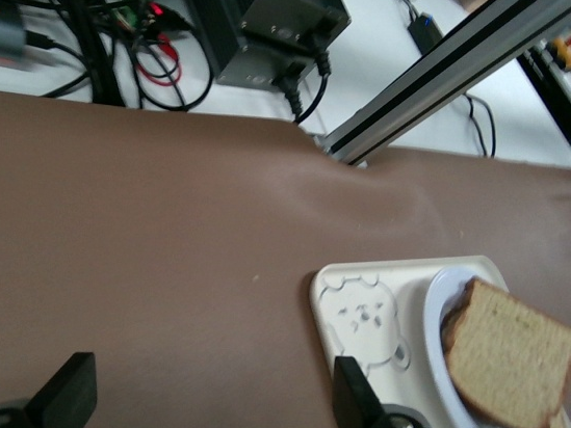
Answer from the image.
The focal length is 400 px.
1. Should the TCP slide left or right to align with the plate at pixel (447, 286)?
Right.
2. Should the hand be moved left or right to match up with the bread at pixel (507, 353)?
Right.
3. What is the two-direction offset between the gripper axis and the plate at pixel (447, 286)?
Right: 0.241 m, then down: 0.030 m.
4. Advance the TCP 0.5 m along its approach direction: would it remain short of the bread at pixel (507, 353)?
No.
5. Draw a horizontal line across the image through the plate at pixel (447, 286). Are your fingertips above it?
No.
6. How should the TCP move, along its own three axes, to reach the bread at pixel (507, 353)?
Right: 0.281 m, then down: 0.090 m, then forward: 0.238 m.
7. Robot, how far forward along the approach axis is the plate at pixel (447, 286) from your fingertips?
~0.283 m.
